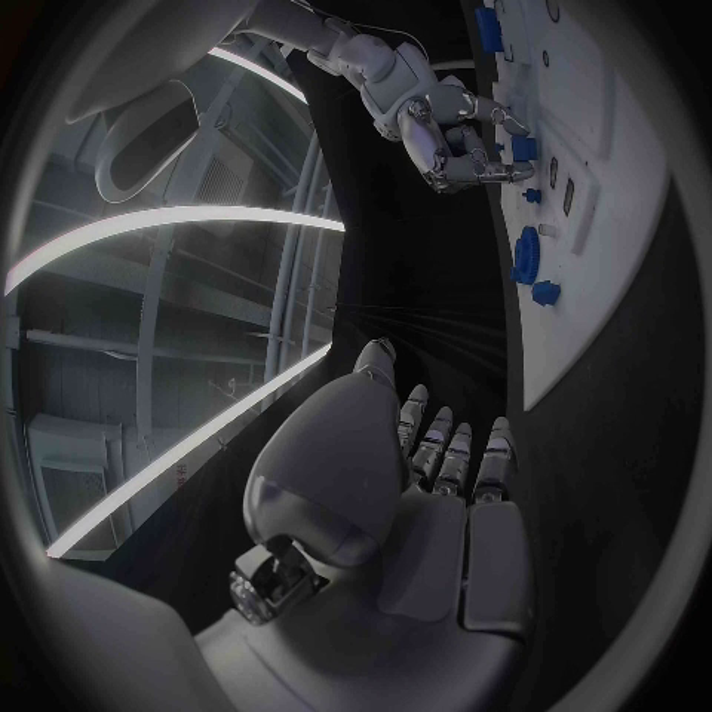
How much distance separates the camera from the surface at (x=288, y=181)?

2.44 metres.

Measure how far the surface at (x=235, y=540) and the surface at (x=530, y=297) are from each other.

0.89 metres.

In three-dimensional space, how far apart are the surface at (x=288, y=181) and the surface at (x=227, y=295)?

1.70 metres.

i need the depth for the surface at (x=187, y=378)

1.69 metres.

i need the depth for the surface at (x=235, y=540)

0.51 metres.

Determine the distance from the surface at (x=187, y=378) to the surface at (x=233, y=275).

1.04 metres.

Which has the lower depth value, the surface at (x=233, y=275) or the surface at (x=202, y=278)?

The surface at (x=202, y=278).

